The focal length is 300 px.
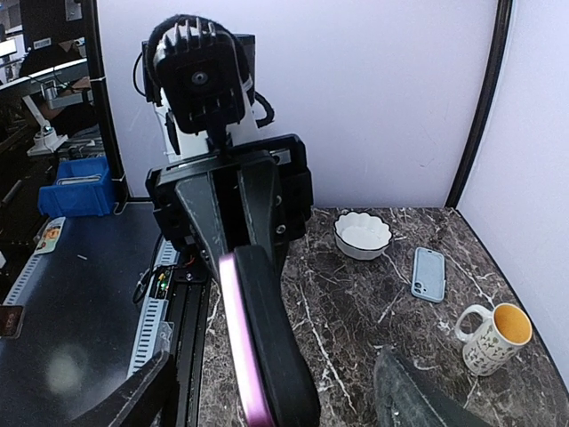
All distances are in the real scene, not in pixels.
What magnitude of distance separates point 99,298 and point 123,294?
55 mm

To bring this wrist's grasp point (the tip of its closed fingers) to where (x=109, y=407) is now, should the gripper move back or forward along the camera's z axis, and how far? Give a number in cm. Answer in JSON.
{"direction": "back", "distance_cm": 3.6}

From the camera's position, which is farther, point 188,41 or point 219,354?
point 219,354

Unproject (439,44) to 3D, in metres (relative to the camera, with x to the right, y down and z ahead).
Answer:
(0.413, -0.428, 0.614)

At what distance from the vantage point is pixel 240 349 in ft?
0.298

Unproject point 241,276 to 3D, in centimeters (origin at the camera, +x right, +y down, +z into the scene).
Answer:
(-1.3, 2.2, 10.8)

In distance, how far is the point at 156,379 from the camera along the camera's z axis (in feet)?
0.260

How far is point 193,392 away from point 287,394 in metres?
0.428

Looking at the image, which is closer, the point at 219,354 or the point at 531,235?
the point at 219,354

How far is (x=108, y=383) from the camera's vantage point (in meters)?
0.400

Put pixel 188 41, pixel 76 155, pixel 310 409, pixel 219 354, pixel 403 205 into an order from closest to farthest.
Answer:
1. pixel 310 409
2. pixel 188 41
3. pixel 219 354
4. pixel 403 205
5. pixel 76 155

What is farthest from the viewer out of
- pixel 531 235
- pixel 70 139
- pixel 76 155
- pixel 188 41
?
pixel 70 139

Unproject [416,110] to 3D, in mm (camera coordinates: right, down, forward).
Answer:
(373, -276, 723)

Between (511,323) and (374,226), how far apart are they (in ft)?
1.289

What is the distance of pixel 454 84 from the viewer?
0.676 m

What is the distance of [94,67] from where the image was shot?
57.4 cm

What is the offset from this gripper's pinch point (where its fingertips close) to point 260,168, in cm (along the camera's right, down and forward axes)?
(-0.9, -7.7, 6.9)

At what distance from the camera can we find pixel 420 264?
0.648 m

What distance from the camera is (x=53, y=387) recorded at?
0.371m

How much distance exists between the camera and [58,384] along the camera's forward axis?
378mm

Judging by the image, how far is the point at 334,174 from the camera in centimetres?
82.7

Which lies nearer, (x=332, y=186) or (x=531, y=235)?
(x=531, y=235)

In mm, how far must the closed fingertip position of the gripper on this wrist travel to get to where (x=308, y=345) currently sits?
442

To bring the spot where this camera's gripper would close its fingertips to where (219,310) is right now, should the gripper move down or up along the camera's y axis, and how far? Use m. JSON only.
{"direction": "down", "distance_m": 0.128}

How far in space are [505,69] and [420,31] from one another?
26.9 cm

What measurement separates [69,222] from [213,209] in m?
0.793
